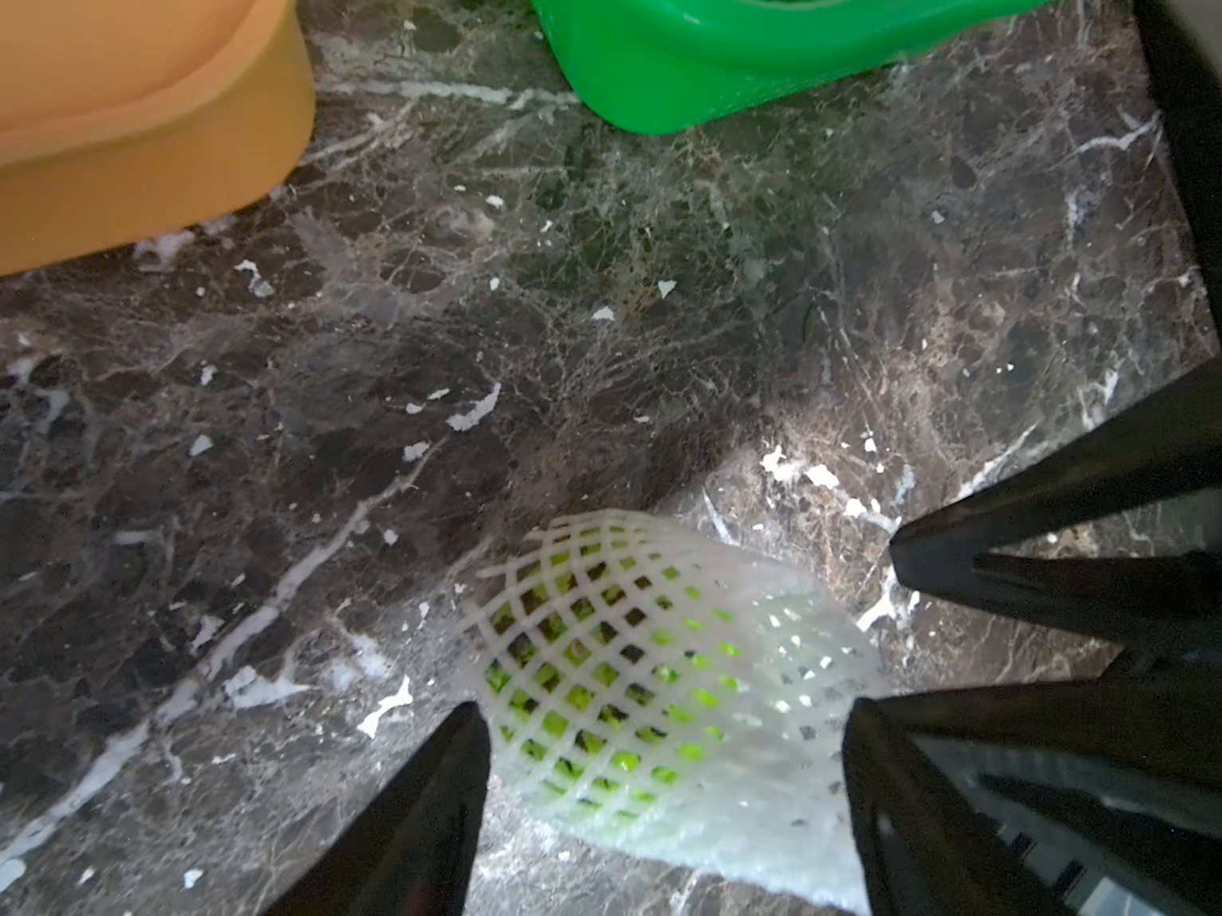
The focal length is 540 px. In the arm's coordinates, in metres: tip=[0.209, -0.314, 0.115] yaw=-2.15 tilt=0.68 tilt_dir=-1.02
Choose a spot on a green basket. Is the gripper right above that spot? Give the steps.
Green basket: at (677, 43)
Spot straight below the gripper: (567, 617)
Gap right in the picture ≈ 0.006 m
Gap up in the picture ≈ 0.133 m
Picture right, in the arm's axes = (cos(yaw), sin(yaw)) = (cos(-2.15), sin(-2.15)) = (-0.547, -0.837)
Picture up, in the arm's axes = (-sin(yaw), cos(yaw)) = (0.837, -0.547)
Move = gap right × picture right + gap up × picture up = 0.006 × (-0.547, -0.837) + 0.133 × (0.837, -0.547) = (0.108, -0.078) m
New position = tip + move = (0.209, -0.314) + (0.108, -0.078) = (0.317, -0.392) m
Length of the move = √(0.108² + (-0.078)²) = 0.133 m
Lined up (within 0.02 m)? 0.133 ≥ 0.02, so no
